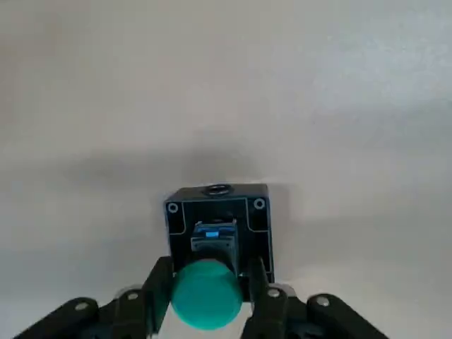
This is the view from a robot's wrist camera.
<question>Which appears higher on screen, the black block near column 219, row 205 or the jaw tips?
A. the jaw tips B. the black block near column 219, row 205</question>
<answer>B.</answer>
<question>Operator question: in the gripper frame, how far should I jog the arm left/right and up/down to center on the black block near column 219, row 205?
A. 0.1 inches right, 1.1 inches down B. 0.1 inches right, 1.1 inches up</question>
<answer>B.</answer>
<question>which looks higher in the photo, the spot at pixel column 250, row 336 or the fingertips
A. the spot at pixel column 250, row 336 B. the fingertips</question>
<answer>B.</answer>
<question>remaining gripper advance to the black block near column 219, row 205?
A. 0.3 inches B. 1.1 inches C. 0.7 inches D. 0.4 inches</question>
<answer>B.</answer>
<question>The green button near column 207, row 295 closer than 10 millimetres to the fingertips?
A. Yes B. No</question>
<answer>B.</answer>
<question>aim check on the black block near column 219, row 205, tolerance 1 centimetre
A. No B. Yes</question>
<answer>A.</answer>
